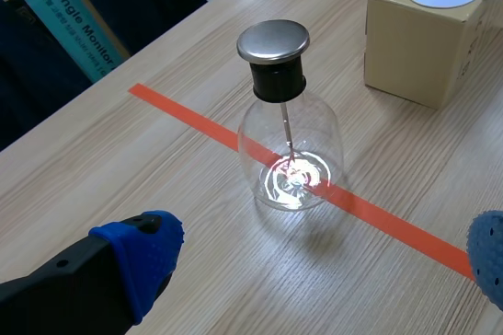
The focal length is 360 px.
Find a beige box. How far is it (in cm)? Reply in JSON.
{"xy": [424, 50], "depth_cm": 35.2}
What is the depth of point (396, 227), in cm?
32.4
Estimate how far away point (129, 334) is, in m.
0.307
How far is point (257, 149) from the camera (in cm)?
29.8
